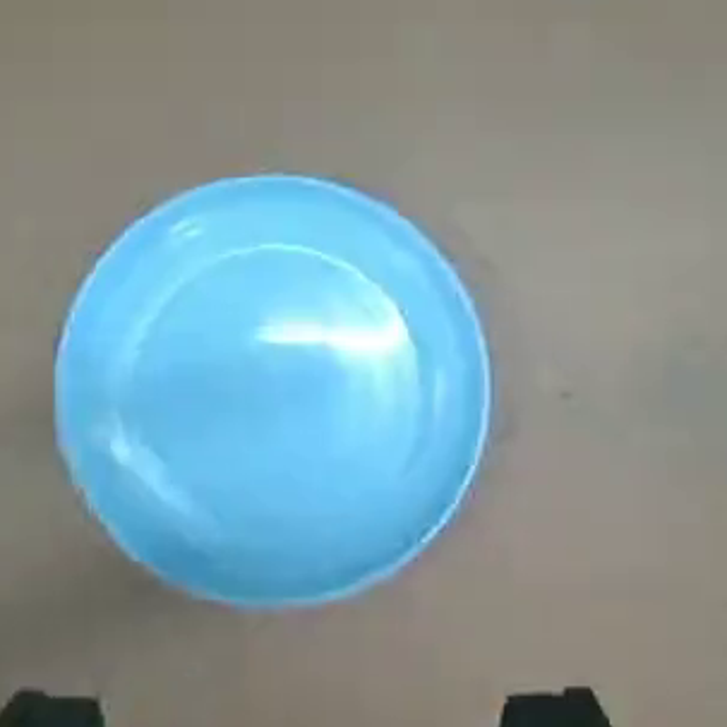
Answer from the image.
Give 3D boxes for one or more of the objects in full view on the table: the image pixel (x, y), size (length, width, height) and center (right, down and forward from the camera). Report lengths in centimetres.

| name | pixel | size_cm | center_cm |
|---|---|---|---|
| light blue plate | [272, 389] | [19.1, 19.0, 2.0] | [-4.1, 1.3, 43.1] |

